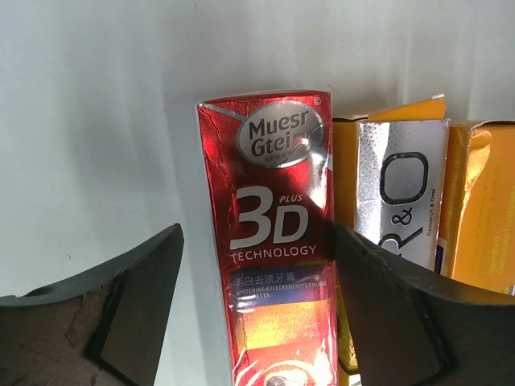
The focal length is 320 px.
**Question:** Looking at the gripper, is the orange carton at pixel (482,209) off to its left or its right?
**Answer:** right

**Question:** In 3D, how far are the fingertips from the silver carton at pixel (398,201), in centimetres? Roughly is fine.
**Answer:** 7 cm

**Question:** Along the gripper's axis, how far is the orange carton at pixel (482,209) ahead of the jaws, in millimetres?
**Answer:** 6 mm

